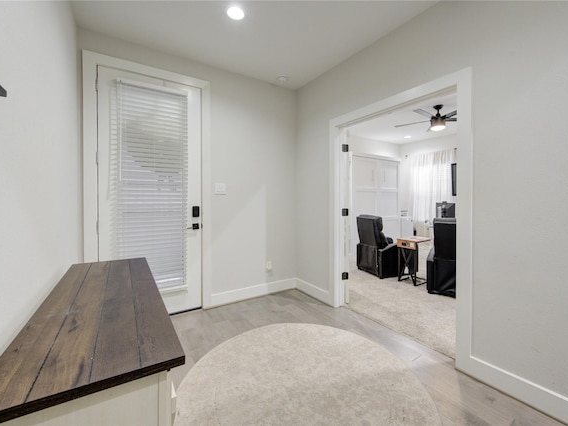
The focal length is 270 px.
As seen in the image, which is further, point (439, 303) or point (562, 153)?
point (439, 303)

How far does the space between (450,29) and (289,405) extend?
2750 millimetres

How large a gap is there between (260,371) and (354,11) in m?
2.81

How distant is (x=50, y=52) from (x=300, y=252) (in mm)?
2942

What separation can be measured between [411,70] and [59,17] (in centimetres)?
248

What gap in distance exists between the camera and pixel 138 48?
2629 mm

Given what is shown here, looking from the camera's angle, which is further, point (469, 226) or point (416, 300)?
point (416, 300)

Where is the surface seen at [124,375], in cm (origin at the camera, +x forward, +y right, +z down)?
(68, -40, 41)

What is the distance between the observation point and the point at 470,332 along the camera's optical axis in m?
1.79

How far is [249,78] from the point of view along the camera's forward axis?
3254 millimetres

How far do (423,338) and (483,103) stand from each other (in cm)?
192

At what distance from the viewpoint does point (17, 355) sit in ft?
2.51

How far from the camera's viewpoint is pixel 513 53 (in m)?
1.57

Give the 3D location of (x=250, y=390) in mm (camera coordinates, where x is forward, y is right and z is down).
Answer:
(1679, -206, 1116)

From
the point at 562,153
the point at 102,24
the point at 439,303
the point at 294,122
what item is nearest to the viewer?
the point at 562,153

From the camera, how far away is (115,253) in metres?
2.54

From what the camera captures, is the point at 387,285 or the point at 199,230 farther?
the point at 387,285

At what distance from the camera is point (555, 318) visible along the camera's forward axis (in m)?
1.44

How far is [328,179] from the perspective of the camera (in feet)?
10.2

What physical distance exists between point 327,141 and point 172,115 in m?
1.70

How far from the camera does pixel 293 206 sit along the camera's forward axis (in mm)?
3673

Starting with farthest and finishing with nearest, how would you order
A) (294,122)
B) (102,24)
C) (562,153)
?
(294,122), (102,24), (562,153)

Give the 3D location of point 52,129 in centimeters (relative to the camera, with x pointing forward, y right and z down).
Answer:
(147, -124, -45)
